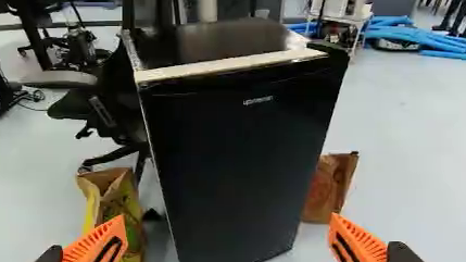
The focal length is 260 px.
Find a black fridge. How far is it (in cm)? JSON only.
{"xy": [239, 99], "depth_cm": 52.4}
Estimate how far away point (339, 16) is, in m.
2.607
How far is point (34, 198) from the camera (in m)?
1.301
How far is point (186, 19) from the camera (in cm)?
323.0
